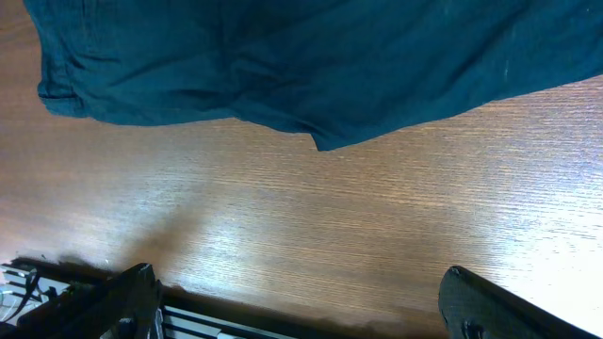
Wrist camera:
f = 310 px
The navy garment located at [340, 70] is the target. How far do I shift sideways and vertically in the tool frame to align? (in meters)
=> It's 0.031 m right and 0.043 m up.
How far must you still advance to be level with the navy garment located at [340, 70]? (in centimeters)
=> Roughly 17.2 cm ahead of the tips.
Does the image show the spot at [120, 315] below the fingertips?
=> Yes.
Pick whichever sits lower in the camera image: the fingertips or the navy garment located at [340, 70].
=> In the camera image, the fingertips appear lower than the navy garment located at [340, 70].
